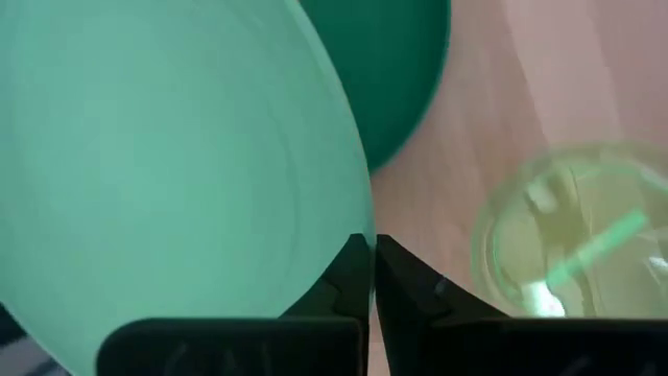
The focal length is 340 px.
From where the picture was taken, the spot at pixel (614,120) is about 22cm away.
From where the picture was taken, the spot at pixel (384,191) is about 27cm away.
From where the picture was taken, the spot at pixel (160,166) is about 14cm away.
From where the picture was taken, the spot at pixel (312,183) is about 13cm away.
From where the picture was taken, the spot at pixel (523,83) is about 23cm away.
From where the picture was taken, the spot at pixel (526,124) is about 24cm away.
